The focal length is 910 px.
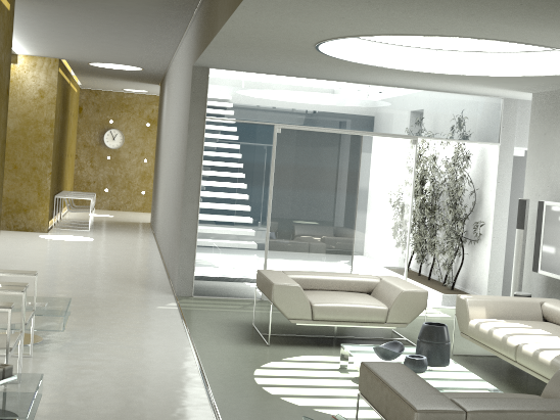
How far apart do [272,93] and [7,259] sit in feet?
16.0

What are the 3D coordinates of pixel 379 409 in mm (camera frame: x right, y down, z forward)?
(512, 1022, 4634)

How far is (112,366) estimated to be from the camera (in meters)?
7.02

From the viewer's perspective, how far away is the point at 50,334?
8053 mm

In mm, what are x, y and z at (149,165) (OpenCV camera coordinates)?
(-3618, -1256, 25542)

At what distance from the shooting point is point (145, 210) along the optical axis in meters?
25.6

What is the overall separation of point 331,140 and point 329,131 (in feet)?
0.38

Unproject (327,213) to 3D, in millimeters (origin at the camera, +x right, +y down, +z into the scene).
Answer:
(578, 37, 10954)

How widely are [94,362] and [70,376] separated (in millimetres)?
499

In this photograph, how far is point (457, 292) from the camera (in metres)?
12.0

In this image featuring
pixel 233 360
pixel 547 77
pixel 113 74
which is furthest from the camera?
pixel 113 74

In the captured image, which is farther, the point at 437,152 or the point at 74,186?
the point at 74,186

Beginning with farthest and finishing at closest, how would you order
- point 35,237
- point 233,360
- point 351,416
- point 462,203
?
point 35,237
point 462,203
point 233,360
point 351,416

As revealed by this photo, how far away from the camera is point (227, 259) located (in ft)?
35.5

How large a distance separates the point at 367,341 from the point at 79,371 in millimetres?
3005

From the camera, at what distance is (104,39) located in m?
13.8

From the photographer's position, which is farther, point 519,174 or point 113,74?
point 113,74

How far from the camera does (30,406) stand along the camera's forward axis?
187 inches

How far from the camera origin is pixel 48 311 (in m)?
7.50

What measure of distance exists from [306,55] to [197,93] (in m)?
2.27

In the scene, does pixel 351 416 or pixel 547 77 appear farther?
pixel 547 77

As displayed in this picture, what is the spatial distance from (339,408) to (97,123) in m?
20.1

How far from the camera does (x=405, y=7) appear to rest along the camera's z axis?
5.77 m
